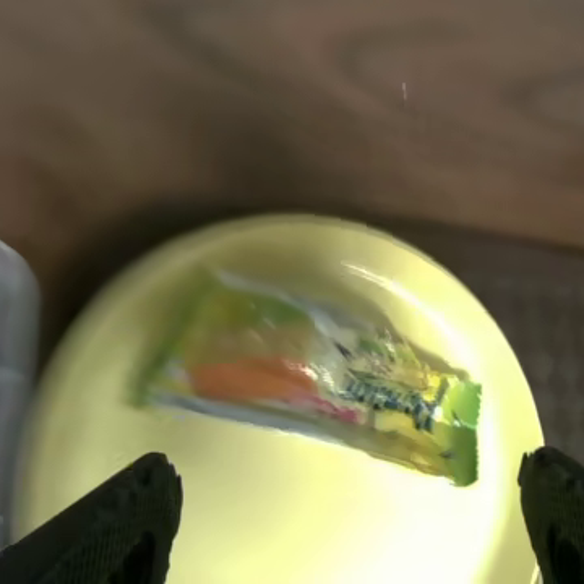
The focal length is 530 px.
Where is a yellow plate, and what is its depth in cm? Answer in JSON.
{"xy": [292, 503], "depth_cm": 19.3}
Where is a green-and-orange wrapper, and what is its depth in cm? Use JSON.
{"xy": [315, 385], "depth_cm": 19.6}
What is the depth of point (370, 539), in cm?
19.8
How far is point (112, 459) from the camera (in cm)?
17.4
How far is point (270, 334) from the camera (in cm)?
18.8
